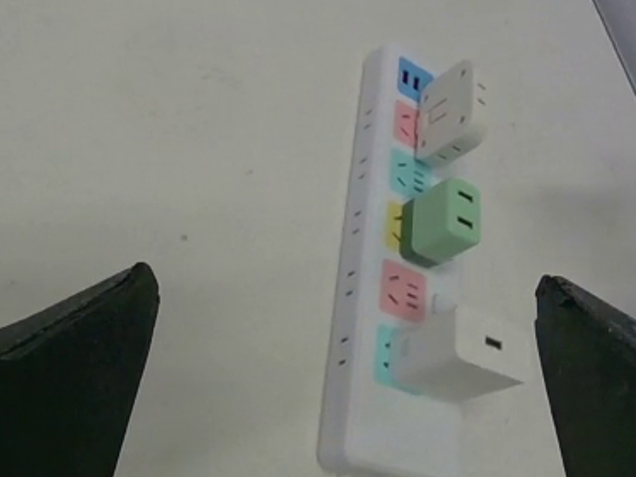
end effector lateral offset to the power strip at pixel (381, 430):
Right: 1.1 centimetres
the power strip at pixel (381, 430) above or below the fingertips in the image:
Below
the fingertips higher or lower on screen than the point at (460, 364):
Higher
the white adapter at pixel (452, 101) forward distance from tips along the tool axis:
25.1 centimetres
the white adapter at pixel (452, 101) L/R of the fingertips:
Right
